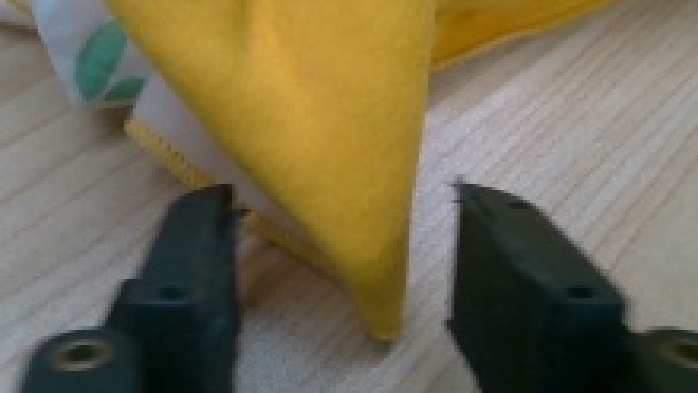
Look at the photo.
> Which is farther out, point (309, 36) or point (693, 125)?
Point (693, 125).
> Would the garment located at (350, 141) be more than 0.2 m from the camera in this shot?
No.
> What's the z-distance of point (182, 4) from the camera? Round it.
0.08 m.
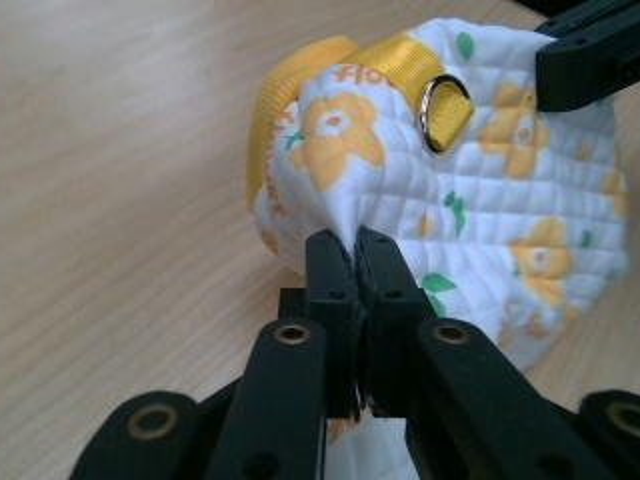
> Which is farther out, point (71, 275) or point (599, 127)?
Point (71, 275).
> Would point (529, 307) be more than 0.085 m from the camera in this shot?
Yes.
> What's the z-distance of point (555, 223) from the camera? Round it.
0.16 m.
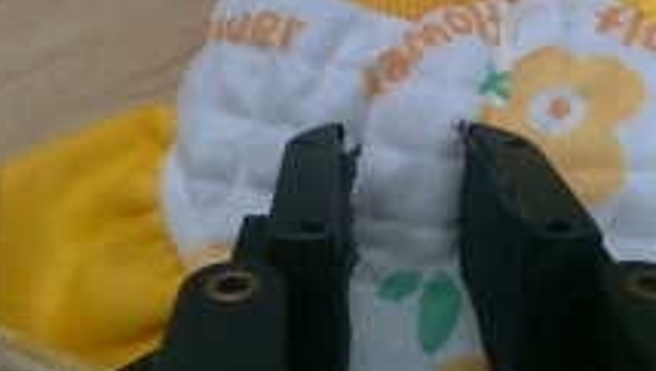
> Which is farther out, point (590, 35) or point (636, 277)?
Point (590, 35).
> Would point (541, 142) be more than 0.21 m from the camera in this shot?
No.
> What's the z-distance of point (68, 176) from the camera? Round it.
0.12 m.
